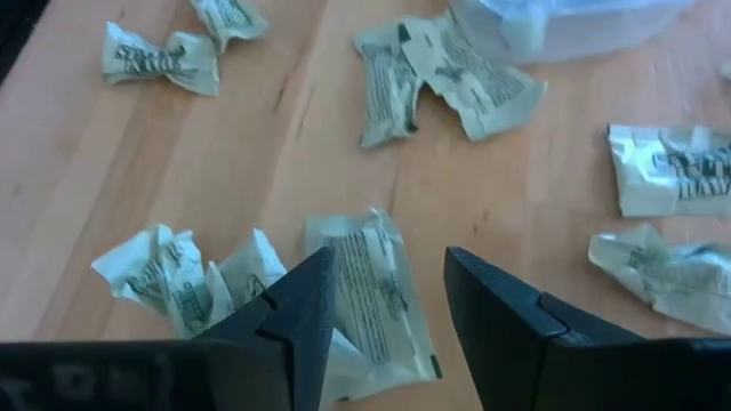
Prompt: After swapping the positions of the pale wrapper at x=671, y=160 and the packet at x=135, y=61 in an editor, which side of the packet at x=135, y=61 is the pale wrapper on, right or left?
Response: left

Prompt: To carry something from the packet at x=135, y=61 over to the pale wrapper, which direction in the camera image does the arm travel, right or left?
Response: right

